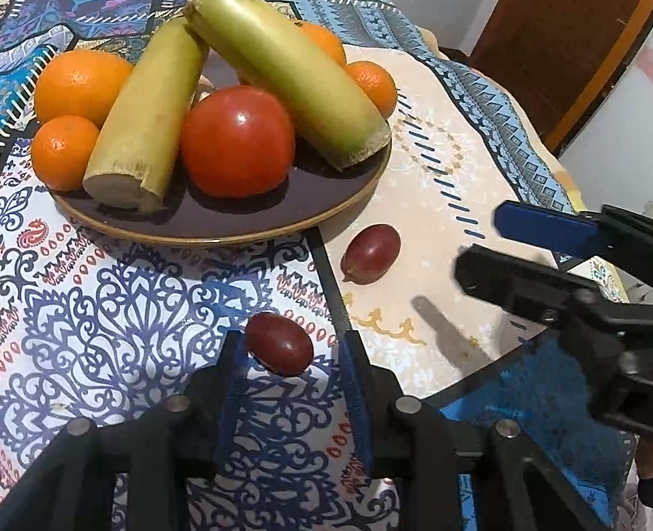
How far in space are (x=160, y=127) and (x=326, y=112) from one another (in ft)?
0.221

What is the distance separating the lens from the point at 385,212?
16.9 cm

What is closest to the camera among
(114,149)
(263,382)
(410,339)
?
(114,149)

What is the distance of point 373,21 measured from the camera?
13.29 inches

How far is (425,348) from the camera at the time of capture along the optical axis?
0.140 meters

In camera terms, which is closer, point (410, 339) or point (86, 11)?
point (410, 339)

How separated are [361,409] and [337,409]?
3.9 centimetres

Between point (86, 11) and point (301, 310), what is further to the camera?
point (86, 11)

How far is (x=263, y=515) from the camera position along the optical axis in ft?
0.296

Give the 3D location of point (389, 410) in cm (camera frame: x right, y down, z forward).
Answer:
(1.6, 3.6, 7.9)

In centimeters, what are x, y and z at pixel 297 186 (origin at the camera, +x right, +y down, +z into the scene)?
(-1.3, -3.6, 15.0)

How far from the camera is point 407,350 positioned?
0.137 meters

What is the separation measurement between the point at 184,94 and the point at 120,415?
0.128 m

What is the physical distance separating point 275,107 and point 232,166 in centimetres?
2.9

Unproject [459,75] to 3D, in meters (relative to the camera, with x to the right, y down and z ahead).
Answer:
(0.137, -0.187, 0.279)

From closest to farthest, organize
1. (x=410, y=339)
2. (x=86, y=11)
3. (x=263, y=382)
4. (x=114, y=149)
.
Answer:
1. (x=114, y=149)
2. (x=263, y=382)
3. (x=410, y=339)
4. (x=86, y=11)

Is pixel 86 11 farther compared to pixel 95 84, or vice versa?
pixel 86 11

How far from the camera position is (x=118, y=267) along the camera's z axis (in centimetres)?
11.9

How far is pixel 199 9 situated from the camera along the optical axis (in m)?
0.108

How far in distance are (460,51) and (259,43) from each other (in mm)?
2316

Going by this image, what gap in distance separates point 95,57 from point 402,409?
0.191 meters

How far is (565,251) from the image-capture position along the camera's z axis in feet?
0.420

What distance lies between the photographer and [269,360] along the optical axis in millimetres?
114
